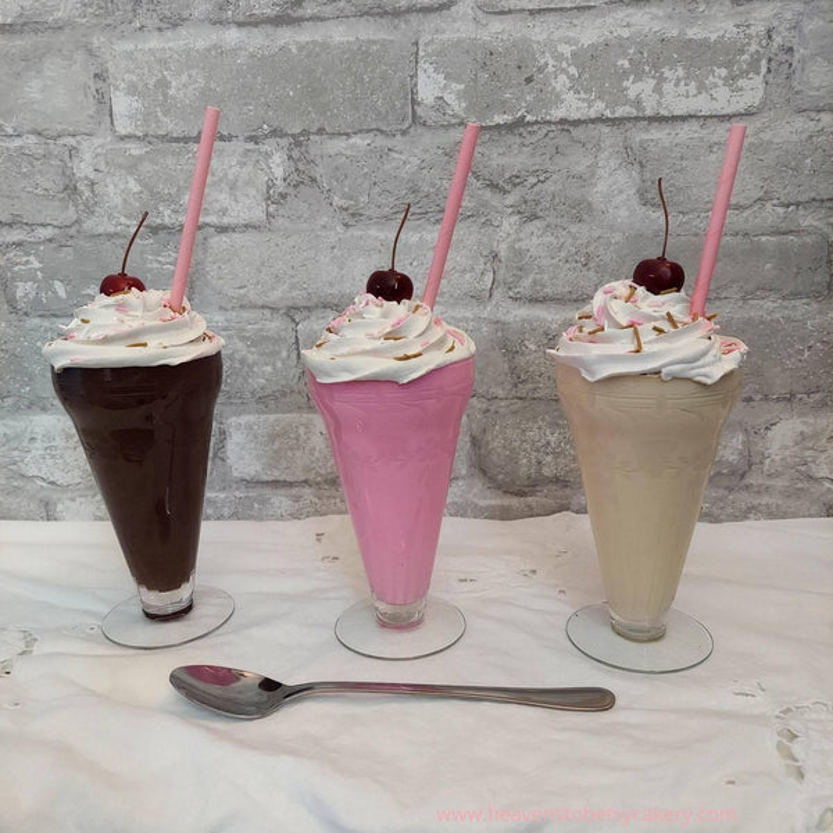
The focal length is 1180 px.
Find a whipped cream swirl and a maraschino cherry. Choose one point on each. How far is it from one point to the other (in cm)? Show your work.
Whipped cream swirl: at (646, 338), depth ≈ 53.3 cm
Maraschino cherry: at (660, 265), depth ≈ 55.6 cm
Gap in the image plane ≈ 3.7 cm
Depth gap = 55.6 - 53.3 = 2.3 cm
Distance = √(gap in the image plane² + depth gap²) = √(3.7² + 2.3²) = 4.4 cm
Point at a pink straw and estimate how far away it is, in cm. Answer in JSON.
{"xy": [193, 208], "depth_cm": 58.5}
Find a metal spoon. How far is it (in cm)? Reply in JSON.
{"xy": [275, 694], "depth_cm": 53.2}
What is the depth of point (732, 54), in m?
0.642
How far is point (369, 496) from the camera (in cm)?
57.3
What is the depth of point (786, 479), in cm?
70.6
